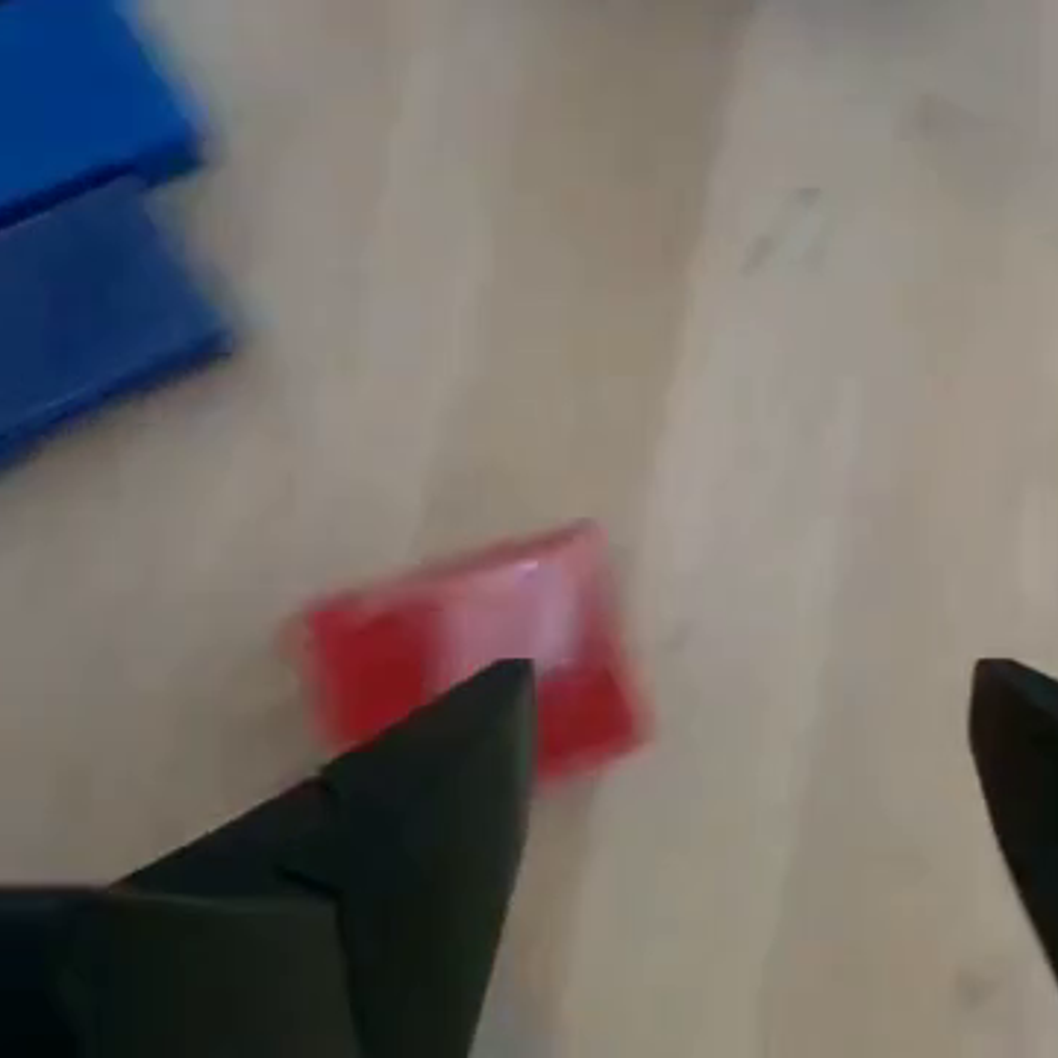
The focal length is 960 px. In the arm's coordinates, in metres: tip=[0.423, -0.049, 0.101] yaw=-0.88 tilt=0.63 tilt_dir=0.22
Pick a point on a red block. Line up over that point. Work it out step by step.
Red block: at (515, 601)
Where the gripper would land: (601, 703)
Offset right in the image ≈ -0.016 m
Offset up in the image ≈ 0.017 m
Image right, in the arm's axes = (cos(yaw), sin(yaw)) = (cos(-0.88), sin(-0.88)) = (0.637, -0.771)
Image up, in the arm's axes = (-sin(yaw), cos(yaw)) = (0.771, 0.637)
Move = offset right × image right + offset up × image up = -0.016 × (0.637, -0.771) + 0.017 × (0.771, 0.637) = (0.003, 0.023) m
New position = tip + move = (0.423, -0.049) + (0.003, 0.023) = (0.426, -0.026) m
Distance to move = √(0.003² + 0.023²) = 0.023 m
Already lined up (within 0.02 m)? 0.023 ≥ 0.02, so no
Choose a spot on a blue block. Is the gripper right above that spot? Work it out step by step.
Blue block: at (51, 318)
Where the gripper would land: (601, 703)
Offset right in the image ≈ -0.095 m
Offset up in the image ≈ 0.063 m
Image right, in the arm's axes = (cos(yaw), sin(yaw)) = (cos(-0.88), sin(-0.88)) = (0.637, -0.771)
Image up, in the arm's axes = (-sin(yaw), cos(yaw)) = (0.771, 0.637)
Move = offset right × image right + offset up × image up = -0.095 × (0.637, -0.771) + 0.063 × (0.771, 0.637) = (-0.012, 0.113) m
New position = tip + move = (0.423, -0.049) + (-0.012, 0.113) = (0.411, 0.064) m
Distance to move = √((-0.012)² + 0.113²) = 0.114 m
Lined up (within 0.02 m)? 0.114 ≥ 0.02, so no
